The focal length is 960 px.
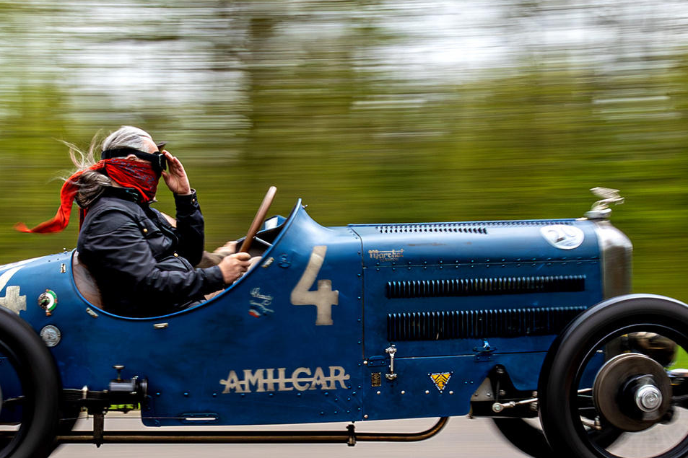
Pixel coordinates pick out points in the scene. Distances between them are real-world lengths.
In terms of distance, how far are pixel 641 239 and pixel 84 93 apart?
621 centimetres

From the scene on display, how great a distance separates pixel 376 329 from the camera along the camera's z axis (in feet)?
13.4

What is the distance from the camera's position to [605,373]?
3.97 m

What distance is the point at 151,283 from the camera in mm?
4030

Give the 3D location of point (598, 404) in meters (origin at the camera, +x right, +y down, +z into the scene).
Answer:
(1.05, 0.73, 3.96)

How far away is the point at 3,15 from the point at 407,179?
4696 millimetres

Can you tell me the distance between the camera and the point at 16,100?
10.5 metres

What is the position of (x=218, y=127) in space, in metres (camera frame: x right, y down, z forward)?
(-1.35, -1.09, 10.34)

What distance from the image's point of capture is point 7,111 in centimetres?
1048

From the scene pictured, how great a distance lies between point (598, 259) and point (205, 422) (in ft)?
6.07

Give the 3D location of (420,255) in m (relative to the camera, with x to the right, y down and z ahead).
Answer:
(0.33, 0.12, 4.18)

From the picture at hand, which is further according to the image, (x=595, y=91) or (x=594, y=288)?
(x=595, y=91)

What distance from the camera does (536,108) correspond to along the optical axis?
10.5m

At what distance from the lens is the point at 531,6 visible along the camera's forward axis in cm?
1041

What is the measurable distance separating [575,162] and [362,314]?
6917 mm

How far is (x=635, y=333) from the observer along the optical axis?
4079mm

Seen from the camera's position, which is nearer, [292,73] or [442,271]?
[442,271]

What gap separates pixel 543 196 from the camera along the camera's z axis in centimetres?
1035

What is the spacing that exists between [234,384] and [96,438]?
62 cm

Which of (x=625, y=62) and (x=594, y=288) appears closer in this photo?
(x=594, y=288)

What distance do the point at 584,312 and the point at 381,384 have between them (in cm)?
91
